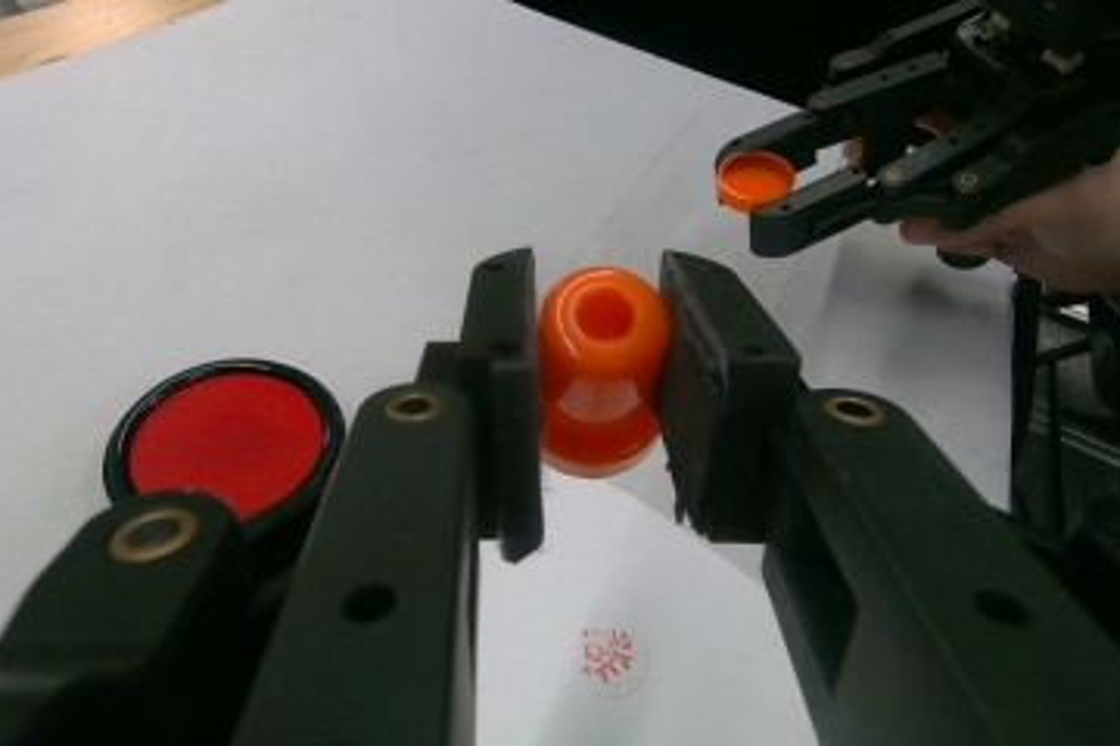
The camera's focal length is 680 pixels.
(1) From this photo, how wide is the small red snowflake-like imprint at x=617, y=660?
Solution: 19 millimeters.
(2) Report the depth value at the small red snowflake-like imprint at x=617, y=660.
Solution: 194 millimeters.
